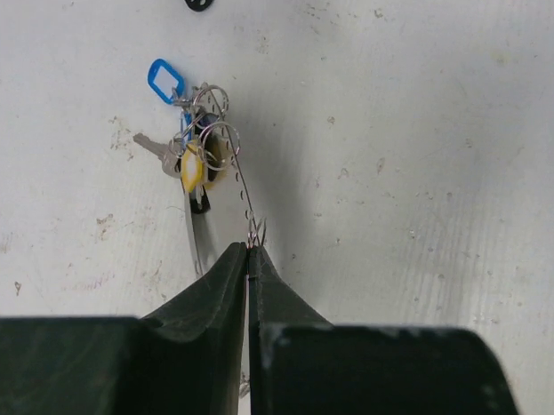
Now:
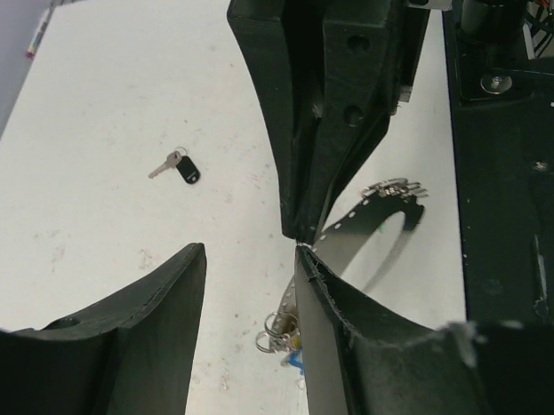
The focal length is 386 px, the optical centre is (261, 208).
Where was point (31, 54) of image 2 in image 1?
out of view
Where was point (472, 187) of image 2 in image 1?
out of view
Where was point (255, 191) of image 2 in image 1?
[311, 37]
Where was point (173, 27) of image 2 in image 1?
out of view
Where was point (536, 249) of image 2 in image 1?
out of view
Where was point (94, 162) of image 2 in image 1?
out of view
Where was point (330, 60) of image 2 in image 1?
moved
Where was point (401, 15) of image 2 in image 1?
moved
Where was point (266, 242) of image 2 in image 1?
[322, 129]
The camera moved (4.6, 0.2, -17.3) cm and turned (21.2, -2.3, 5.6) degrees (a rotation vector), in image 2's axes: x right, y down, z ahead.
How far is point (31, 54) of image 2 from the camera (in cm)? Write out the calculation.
Same point in image 1: out of view, so can't triangulate
Estimated depth ≈ 75.1 cm
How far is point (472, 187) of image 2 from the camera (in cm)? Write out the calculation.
Same point in image 1: out of view, so can't triangulate
Estimated depth ≈ 38.9 cm
